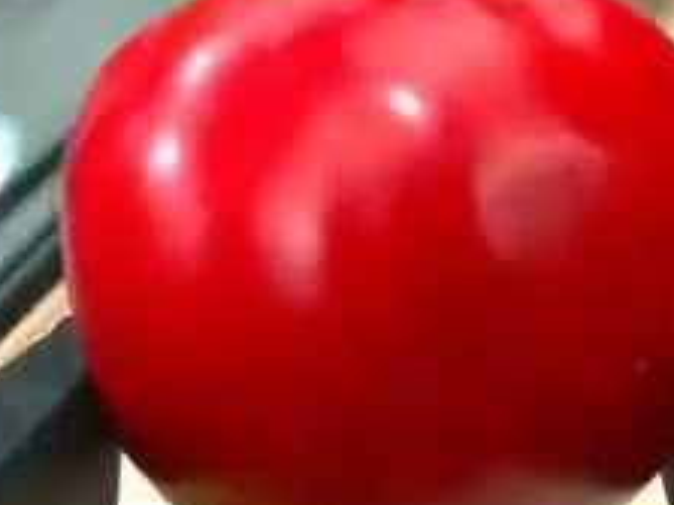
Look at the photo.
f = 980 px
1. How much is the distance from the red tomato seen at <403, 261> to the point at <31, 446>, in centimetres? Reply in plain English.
The red tomato seen at <403, 261> and the point at <31, 446> sit about 3.3 centimetres from each other.
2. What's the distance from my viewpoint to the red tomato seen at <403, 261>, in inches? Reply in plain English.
From where the picture was taken, the red tomato seen at <403, 261> is about 2.8 inches away.
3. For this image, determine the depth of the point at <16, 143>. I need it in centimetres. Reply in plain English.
The point at <16, 143> is at a depth of 196.1 centimetres.
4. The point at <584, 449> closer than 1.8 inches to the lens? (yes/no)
no
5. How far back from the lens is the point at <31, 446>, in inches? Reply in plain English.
From the viewpoint of this photo, the point at <31, 446> is 3.0 inches away.
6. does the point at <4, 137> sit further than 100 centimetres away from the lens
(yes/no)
yes
